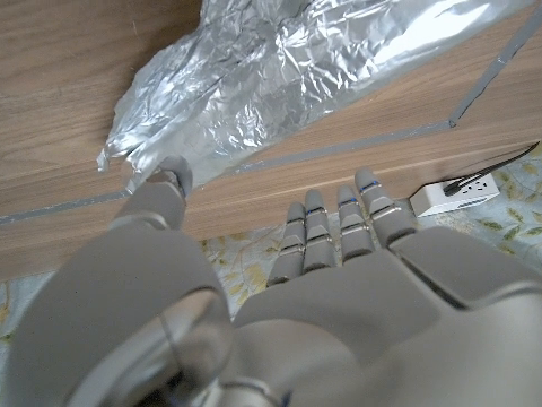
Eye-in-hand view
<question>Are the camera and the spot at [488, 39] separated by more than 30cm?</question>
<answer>No</answer>
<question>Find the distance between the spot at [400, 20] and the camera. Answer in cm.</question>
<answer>Somewhere near 13.0cm.</answer>
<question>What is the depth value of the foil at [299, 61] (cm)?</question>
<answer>Close to 15.3cm.</answer>
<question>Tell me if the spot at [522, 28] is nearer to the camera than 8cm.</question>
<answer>No</answer>
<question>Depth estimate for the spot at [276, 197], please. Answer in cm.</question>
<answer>The camera is 42.5cm from the spot at [276, 197].</answer>
